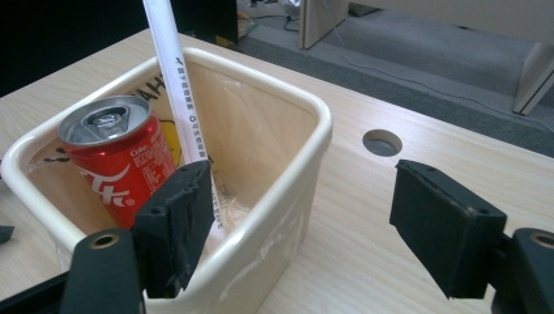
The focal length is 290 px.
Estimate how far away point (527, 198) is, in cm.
30.8
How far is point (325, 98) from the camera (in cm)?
43.0
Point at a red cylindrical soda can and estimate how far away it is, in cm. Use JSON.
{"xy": [118, 157], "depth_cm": 16.6}
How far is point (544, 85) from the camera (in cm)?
124.5
